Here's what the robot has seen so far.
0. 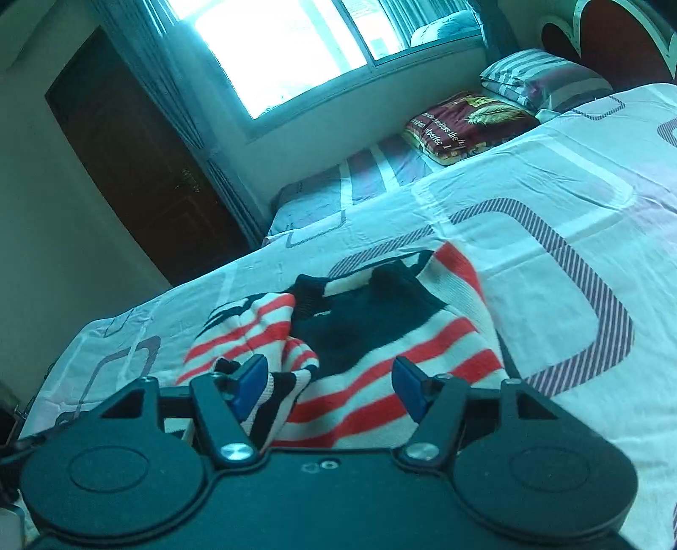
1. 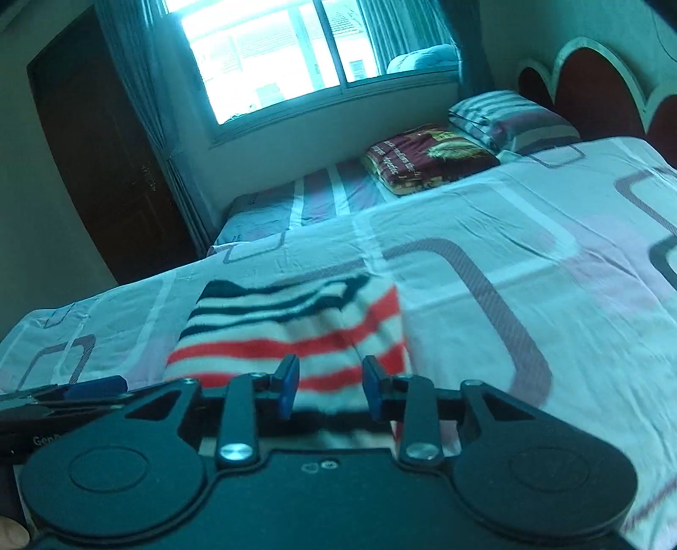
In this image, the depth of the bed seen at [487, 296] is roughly 28 centimeters.
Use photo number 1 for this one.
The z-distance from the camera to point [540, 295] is 25 centimeters.
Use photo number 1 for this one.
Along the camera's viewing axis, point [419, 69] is 160 centimeters out.
